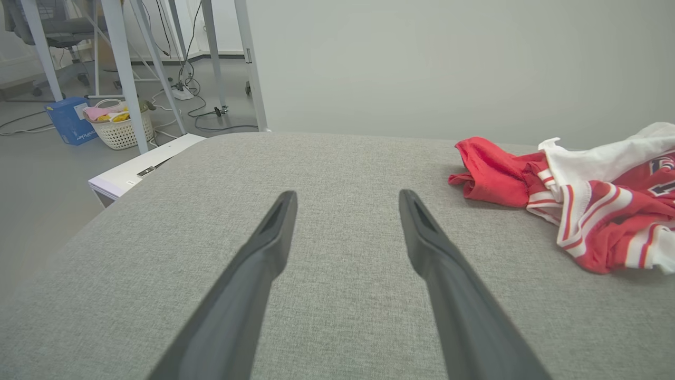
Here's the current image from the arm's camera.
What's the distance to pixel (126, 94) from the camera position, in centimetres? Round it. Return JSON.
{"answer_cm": 87}
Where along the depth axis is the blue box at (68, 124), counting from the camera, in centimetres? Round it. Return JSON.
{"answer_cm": 115}
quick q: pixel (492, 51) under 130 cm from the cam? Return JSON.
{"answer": true}
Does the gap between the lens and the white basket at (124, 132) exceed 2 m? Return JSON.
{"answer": false}
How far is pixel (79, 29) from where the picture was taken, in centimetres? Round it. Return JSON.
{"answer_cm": 167}
